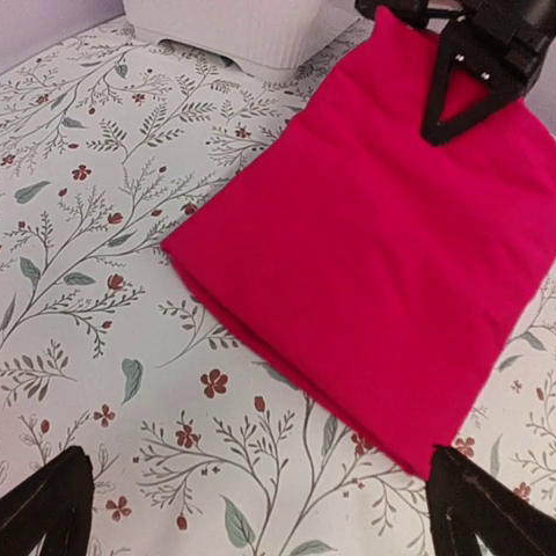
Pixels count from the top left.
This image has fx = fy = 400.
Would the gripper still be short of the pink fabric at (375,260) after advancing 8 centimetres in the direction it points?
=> Yes.
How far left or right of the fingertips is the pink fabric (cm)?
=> Right 7.6 centimetres.
